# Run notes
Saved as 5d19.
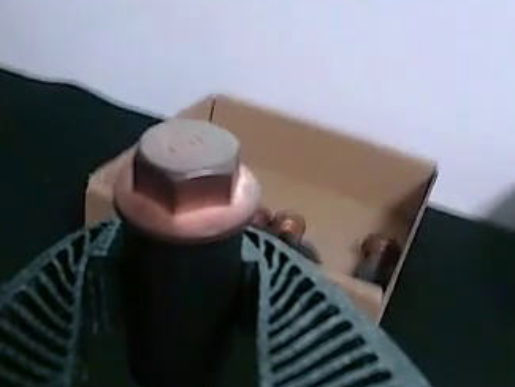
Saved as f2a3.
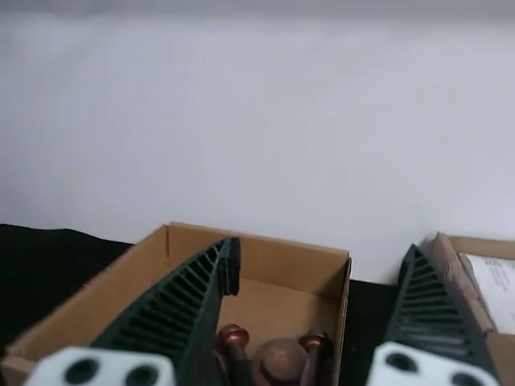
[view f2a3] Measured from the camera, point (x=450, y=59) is 251mm away.
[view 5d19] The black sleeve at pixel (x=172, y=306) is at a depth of 111mm.
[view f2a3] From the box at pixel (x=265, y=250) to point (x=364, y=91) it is 143mm.
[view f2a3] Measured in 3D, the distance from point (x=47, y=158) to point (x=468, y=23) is 373mm.
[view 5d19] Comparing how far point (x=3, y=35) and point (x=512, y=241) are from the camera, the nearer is point (x=512, y=241).
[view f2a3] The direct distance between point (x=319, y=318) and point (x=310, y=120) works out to 150mm.
